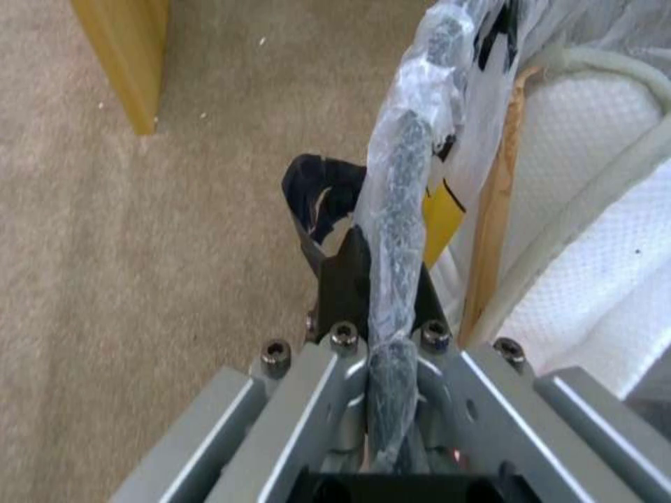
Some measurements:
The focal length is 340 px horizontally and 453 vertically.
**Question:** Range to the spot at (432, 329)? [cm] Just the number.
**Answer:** 10.0

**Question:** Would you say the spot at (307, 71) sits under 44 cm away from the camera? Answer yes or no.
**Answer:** No.

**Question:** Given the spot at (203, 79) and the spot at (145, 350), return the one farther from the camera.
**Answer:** spot at (203, 79)

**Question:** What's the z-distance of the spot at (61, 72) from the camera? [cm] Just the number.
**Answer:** 55.5

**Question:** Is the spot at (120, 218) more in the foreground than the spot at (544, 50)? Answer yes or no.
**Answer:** No.

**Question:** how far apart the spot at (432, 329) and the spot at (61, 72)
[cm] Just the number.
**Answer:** 70.2

